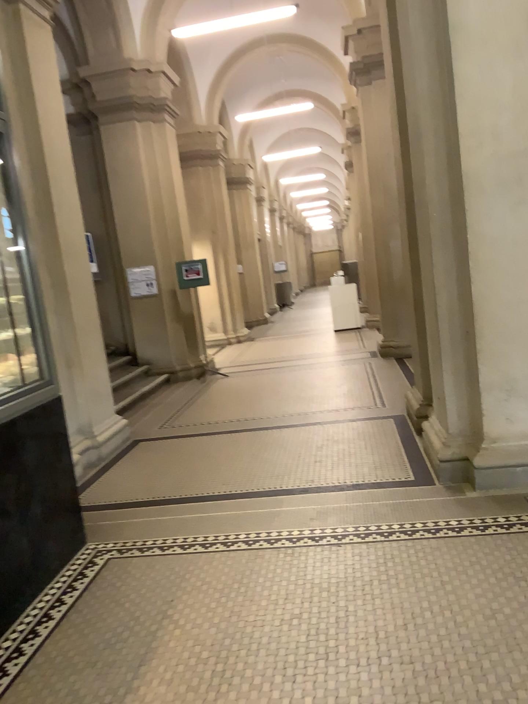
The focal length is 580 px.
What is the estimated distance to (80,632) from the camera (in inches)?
103

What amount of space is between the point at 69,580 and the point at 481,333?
270 cm

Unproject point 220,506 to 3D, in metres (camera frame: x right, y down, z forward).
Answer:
(-0.30, 1.02, 3.83)

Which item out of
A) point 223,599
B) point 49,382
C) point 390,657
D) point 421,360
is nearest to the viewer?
point 390,657

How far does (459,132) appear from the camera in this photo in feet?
11.2

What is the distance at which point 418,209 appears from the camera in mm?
3729

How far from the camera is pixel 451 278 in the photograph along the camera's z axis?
361cm

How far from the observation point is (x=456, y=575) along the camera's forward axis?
8.73 ft

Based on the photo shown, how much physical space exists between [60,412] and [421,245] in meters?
2.48

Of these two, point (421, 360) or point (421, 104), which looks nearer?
point (421, 104)

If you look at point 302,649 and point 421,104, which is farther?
point 421,104

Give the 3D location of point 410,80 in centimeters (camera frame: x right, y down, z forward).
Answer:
(90, -168, 363)

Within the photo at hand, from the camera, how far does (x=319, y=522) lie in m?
3.40

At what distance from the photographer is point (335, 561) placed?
9.63 feet

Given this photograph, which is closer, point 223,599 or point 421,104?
point 223,599

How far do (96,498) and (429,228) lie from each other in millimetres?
2957

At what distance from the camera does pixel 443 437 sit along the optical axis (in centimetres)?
382

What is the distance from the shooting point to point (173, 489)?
4.23 metres

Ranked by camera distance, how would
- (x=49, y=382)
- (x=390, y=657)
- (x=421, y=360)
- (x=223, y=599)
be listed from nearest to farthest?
(x=390, y=657), (x=223, y=599), (x=49, y=382), (x=421, y=360)

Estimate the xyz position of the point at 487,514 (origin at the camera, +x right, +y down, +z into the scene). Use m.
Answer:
(1.22, 0.90, 3.20)

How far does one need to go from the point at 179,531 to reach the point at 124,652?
1.13m

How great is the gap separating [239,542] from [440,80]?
2.91 m

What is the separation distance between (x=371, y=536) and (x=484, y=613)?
848 mm
